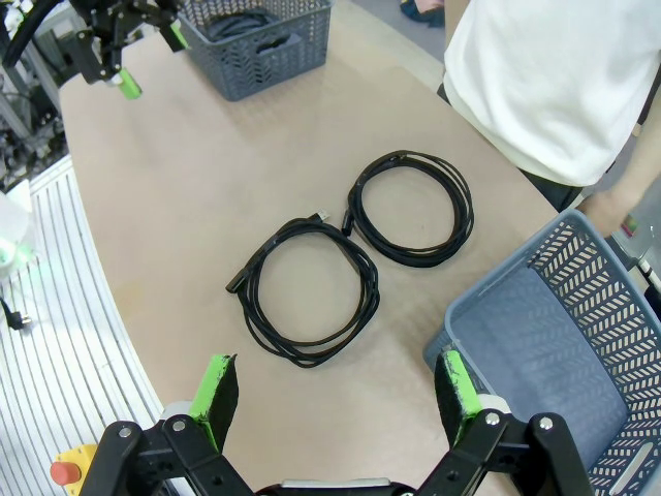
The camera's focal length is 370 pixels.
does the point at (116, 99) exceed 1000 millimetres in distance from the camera No
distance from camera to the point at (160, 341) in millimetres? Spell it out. Four hundred twelve millimetres
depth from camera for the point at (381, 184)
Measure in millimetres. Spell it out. Five hundred nine millimetres
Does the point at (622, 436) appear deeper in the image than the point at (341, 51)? No
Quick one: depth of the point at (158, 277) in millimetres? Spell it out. Four hundred forty-seven millimetres
